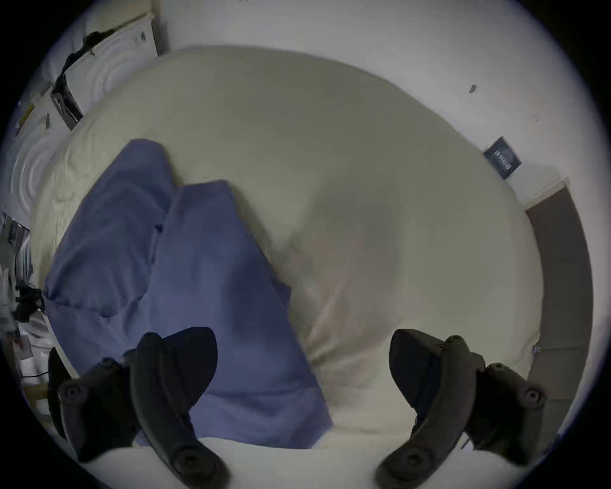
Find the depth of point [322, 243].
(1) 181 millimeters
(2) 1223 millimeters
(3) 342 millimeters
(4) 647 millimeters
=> (1) 181 millimeters
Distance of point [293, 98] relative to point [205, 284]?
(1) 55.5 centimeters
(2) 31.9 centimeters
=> (2) 31.9 centimeters
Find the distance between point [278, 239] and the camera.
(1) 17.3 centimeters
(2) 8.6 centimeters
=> (1) 17.3 centimeters
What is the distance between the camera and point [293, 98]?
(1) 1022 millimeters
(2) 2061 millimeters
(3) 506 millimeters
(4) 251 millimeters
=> (4) 251 millimeters
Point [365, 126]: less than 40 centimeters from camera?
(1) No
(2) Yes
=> (2) Yes
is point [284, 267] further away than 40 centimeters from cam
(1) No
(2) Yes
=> (1) No
